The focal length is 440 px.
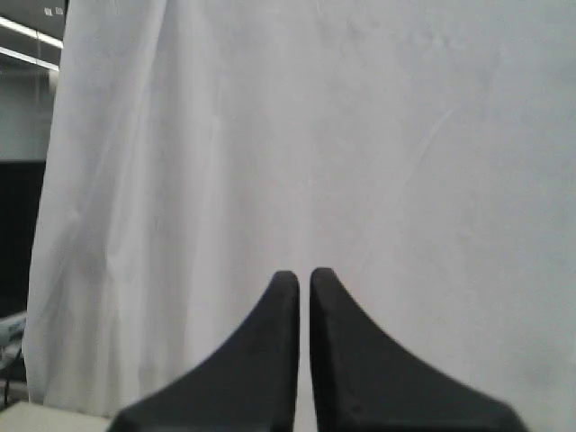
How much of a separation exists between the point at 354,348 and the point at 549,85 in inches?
28.38

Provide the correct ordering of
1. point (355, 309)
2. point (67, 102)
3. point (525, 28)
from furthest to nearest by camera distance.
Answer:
point (67, 102) > point (525, 28) > point (355, 309)

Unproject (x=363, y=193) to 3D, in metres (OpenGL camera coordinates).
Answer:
(0.128, 0.006, -0.745)

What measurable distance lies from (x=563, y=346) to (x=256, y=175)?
1.908 ft

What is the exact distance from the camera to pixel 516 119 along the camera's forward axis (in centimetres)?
68.1

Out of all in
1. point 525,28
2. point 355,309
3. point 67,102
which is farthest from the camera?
point 67,102

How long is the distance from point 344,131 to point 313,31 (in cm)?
16.8

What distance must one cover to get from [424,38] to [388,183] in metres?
0.230

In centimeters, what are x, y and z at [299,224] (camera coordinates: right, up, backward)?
(2.1, -4.7, -77.2)

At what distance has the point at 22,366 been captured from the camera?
971mm

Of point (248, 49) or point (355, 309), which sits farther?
point (248, 49)

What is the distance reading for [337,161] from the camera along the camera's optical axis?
74.3cm

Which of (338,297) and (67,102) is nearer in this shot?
(338,297)

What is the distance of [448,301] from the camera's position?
752mm

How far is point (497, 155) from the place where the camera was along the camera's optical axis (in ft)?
2.284

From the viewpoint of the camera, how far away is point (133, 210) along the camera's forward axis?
2.718ft

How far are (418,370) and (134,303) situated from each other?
34.25 inches

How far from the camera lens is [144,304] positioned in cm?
86.3

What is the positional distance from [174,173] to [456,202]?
0.487m

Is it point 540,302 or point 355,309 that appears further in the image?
point 540,302

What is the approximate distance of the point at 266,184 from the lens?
76.9 centimetres

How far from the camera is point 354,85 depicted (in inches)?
28.26

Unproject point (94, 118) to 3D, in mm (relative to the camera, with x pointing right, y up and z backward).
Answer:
(-334, 138, -778)
